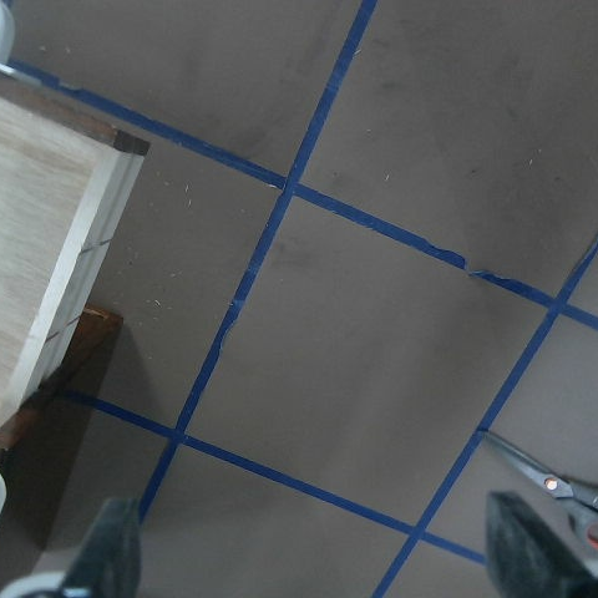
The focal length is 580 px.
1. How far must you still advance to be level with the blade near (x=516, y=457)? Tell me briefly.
It's 333 mm.
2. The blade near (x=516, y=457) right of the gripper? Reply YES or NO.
YES
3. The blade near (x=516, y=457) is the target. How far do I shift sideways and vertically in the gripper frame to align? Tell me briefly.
Move the gripper 203 mm right and 113 mm down.
